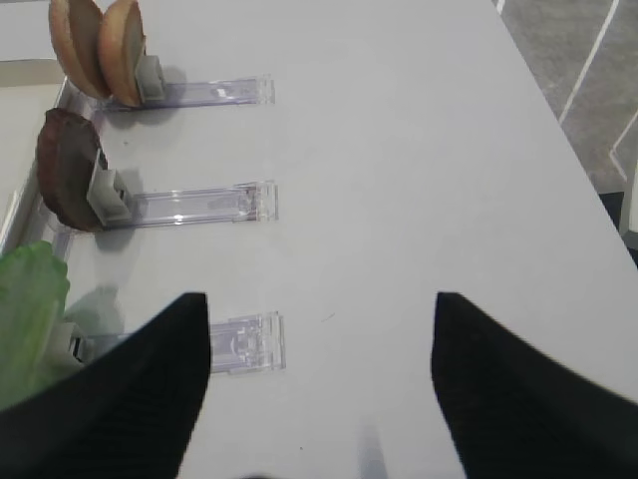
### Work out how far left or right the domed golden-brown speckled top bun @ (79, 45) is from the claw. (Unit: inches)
Left by 7.9 in.

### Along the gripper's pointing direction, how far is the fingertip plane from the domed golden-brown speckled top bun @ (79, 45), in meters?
0.333 m.

